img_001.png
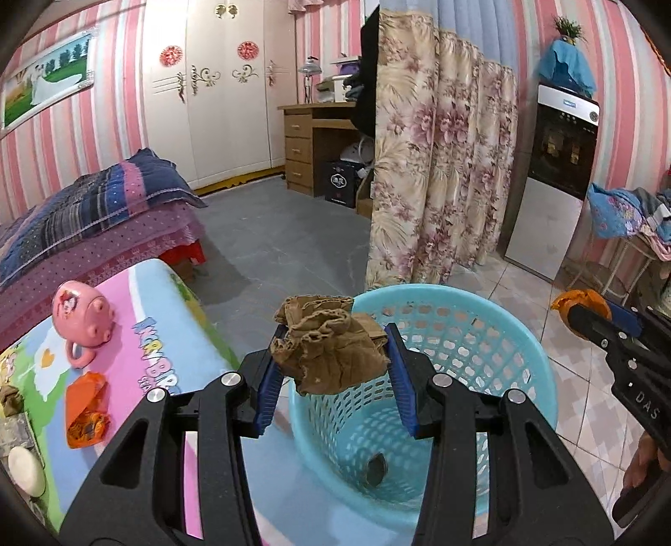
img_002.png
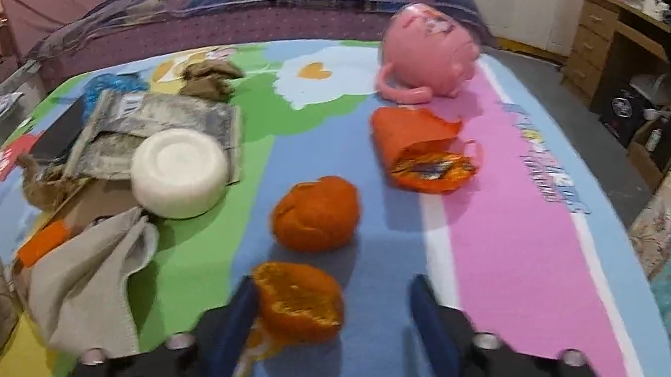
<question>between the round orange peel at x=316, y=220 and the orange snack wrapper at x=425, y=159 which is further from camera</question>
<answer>orange snack wrapper</answer>
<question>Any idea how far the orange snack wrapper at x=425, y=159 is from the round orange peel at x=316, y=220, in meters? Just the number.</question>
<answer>0.081</answer>
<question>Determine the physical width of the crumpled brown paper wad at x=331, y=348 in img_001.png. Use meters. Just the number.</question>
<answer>0.044</answer>
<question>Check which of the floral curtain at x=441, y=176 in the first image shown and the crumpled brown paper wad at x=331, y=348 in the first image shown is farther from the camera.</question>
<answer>floral curtain</answer>
